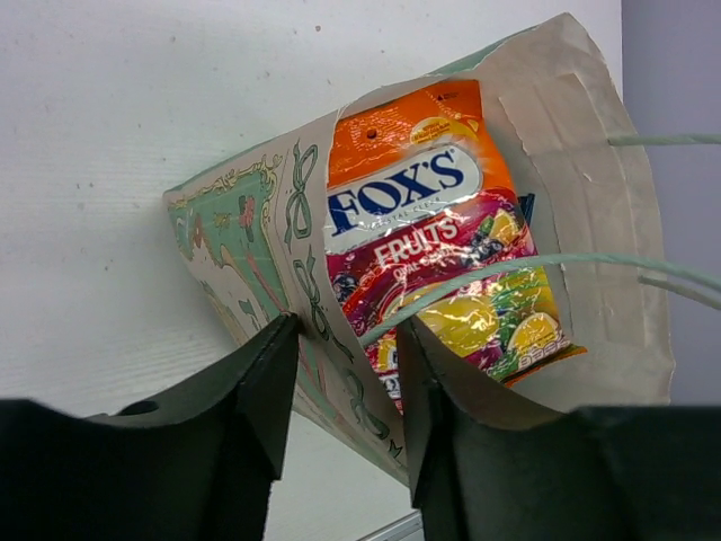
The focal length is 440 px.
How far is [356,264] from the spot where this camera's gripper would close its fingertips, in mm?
64

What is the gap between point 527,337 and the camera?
224 millimetres

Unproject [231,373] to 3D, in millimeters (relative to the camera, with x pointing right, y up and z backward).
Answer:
(-29, -21, -95)

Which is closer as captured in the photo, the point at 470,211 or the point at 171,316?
the point at 470,211

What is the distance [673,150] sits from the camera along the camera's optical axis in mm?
678

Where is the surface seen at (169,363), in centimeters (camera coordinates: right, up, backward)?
(-15.1, -6.8, -33.1)

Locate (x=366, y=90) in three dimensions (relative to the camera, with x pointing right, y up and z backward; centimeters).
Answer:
(-0.1, 17.5, -41.8)

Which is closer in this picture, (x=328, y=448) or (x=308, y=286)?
(x=308, y=286)

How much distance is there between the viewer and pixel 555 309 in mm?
231

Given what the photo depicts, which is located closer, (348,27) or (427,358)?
(427,358)

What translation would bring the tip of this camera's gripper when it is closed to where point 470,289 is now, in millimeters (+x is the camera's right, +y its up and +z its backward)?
(59, 17, -71)

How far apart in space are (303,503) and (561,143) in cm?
36.5

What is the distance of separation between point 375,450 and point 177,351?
236mm

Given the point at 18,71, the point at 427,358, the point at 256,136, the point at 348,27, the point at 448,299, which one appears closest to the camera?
the point at 427,358

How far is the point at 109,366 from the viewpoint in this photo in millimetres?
310

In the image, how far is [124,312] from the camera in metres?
0.314

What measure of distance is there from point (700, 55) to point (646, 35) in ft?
0.297

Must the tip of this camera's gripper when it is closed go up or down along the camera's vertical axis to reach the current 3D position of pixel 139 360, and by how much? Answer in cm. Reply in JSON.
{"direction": "down", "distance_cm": 3.9}

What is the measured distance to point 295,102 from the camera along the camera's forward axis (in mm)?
379

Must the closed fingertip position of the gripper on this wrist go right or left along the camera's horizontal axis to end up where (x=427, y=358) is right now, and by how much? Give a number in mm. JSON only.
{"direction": "right", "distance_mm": 23}

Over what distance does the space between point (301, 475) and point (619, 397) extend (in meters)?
0.279

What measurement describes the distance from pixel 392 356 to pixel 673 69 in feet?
2.421

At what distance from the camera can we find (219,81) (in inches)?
13.55

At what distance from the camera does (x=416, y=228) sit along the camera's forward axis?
21.4cm

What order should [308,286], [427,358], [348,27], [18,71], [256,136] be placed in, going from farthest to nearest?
[348,27] → [256,136] → [18,71] → [308,286] → [427,358]

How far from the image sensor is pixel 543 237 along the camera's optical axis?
255 mm

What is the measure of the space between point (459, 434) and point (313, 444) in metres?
0.371
